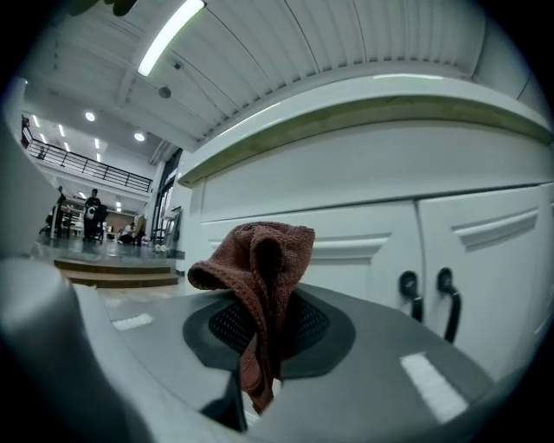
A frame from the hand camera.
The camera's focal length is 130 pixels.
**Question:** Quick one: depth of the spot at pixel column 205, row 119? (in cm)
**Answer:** 202.8 centimeters

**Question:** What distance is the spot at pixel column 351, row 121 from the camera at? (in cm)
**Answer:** 11.5 centimeters

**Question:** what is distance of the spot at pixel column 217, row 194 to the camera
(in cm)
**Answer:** 20.4 centimeters

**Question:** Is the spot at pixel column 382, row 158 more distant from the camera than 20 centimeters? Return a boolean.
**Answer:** False

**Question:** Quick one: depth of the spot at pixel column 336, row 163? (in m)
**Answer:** 0.125 meters

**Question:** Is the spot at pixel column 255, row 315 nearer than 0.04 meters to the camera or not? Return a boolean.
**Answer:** False

